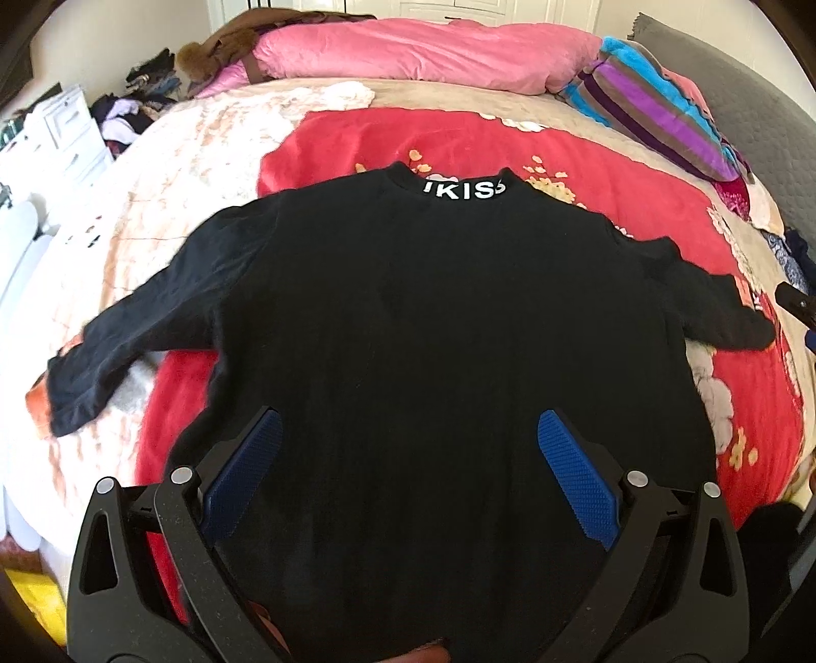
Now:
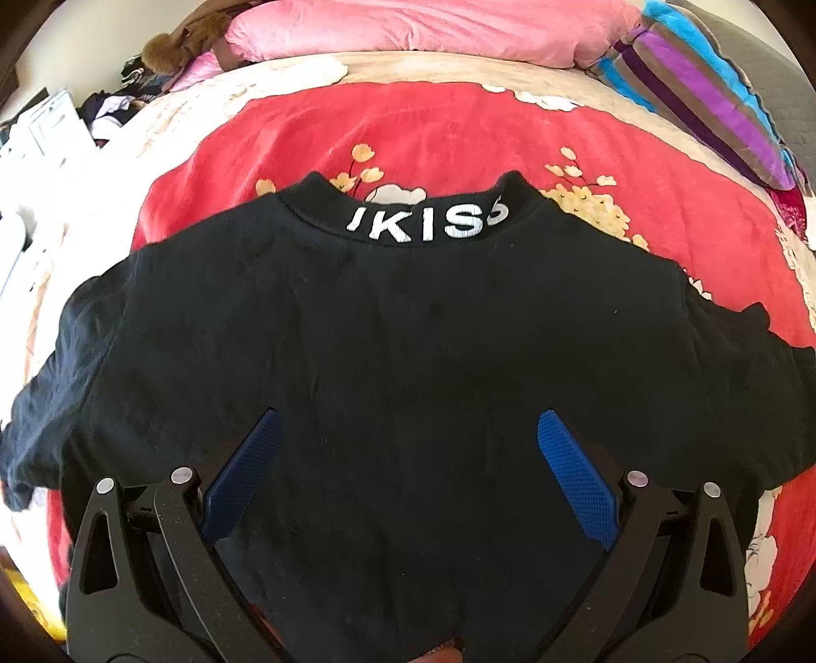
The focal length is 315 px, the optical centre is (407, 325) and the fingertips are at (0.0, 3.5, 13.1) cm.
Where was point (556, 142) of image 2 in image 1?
[529, 152]
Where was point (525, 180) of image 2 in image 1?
[512, 172]
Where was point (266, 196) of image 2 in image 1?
[365, 172]
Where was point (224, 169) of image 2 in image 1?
[323, 154]
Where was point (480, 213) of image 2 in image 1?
[492, 186]
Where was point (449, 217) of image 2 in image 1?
[477, 187]
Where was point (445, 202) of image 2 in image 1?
[474, 180]
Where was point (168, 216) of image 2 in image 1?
[292, 176]
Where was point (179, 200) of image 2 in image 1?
[297, 168]
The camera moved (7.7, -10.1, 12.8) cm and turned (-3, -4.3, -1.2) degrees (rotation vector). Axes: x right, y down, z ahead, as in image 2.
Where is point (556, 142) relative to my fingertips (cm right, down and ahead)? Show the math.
In image 1: (529, 152)
Lens distortion: too large to triangulate
Estimated depth ≈ 23.3 cm
Right of the camera ≈ 13.9 cm
Down from the camera ≈ -17.1 cm
Offset = (right, down, depth) − fingertips = (13.9, -17.1, 23.3) − (0.0, 3.5, 13.1) = (13.9, -20.6, 10.2) cm
Between the fingers? no
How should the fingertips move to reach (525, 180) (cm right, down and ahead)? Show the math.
In image 1: (512, 172)
Lens distortion: too large to triangulate
Estimated depth ≈ 17.3 cm
Right of the camera ≈ 7.4 cm
Down from the camera ≈ -9.1 cm
Offset = (right, down, depth) − fingertips = (7.4, -9.1, 17.3) − (0.0, 3.5, 13.1) = (7.4, -12.6, 4.2) cm
Between the fingers? no
